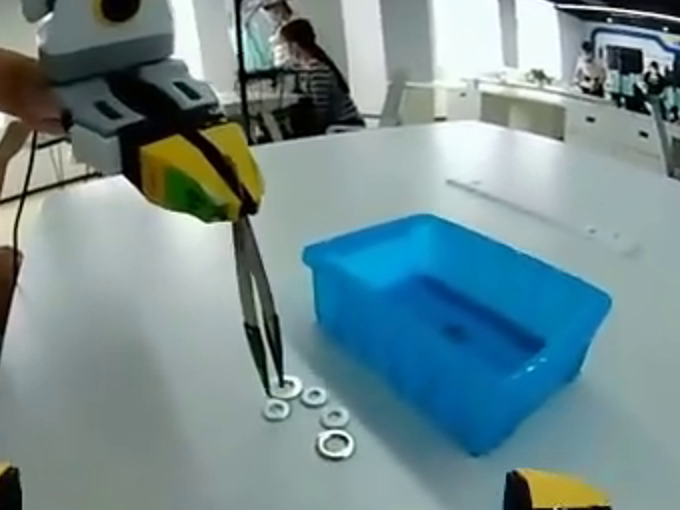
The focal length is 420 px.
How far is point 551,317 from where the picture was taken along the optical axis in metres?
0.246

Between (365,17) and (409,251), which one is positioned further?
(365,17)

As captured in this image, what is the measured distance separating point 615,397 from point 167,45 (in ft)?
1.100

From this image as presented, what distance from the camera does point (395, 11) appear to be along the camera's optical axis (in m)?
3.829

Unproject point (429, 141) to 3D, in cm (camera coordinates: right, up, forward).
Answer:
(19.7, 24.5, 88.0)

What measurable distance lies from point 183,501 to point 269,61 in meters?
2.127

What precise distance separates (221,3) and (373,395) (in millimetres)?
4656

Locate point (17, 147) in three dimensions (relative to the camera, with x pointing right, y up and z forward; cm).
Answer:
(-62.5, 23.2, 63.9)

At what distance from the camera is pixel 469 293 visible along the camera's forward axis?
1.002 ft

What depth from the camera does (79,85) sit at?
0.586 ft

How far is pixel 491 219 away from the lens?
463 mm

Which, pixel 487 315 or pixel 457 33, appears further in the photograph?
pixel 457 33

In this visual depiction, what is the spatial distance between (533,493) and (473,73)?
18.577 feet

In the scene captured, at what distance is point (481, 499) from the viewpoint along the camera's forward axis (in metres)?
0.159

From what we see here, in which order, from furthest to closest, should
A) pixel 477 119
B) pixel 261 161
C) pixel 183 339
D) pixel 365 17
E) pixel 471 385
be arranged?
pixel 365 17 → pixel 477 119 → pixel 261 161 → pixel 183 339 → pixel 471 385

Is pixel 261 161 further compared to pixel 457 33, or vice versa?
pixel 457 33

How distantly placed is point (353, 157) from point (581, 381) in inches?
23.47

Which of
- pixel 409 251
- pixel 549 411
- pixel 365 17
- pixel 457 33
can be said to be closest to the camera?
pixel 549 411

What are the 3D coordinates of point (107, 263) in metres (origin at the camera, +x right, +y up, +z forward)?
(-0.236, -0.006, 0.384)

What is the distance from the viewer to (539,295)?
10.00 inches

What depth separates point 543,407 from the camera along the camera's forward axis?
20.7 cm

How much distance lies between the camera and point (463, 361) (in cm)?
17.5

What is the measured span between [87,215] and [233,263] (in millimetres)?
322
